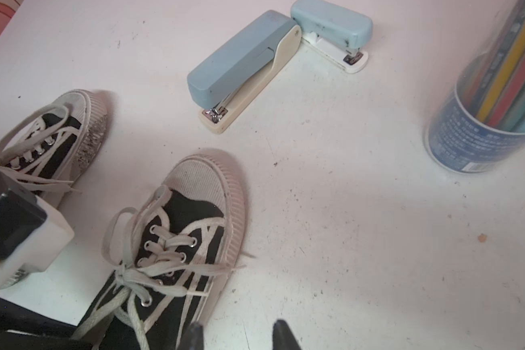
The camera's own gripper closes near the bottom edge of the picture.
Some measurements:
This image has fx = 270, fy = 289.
Input: can u tell if the white shoelace seen at <1, 157> is left or right of gripper
Output: left
Input: Looking down the gripper's axis, how far ahead of the tips is the white shoelace seen at <1, 157> (cm)? Just the number.
Output: 21.5
Input: Left of the end effector or right of it, where's the shoe seen at <162, 288>?
Output: left
